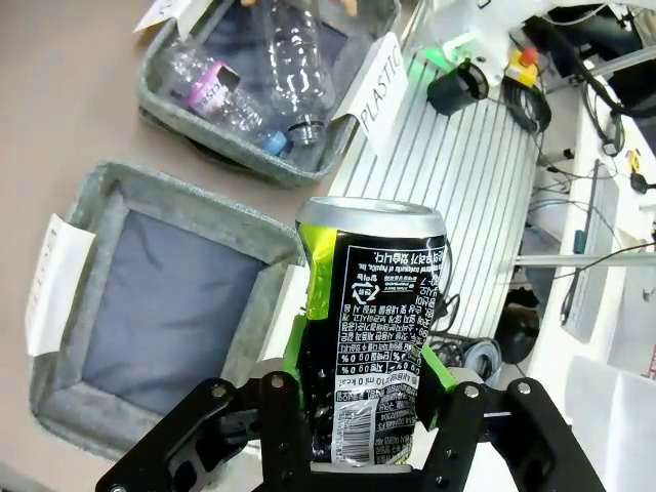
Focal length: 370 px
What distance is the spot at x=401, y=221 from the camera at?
0.102 meters.

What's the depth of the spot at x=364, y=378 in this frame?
0.111 meters.

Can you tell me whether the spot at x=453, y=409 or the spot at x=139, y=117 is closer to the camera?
The spot at x=453, y=409.

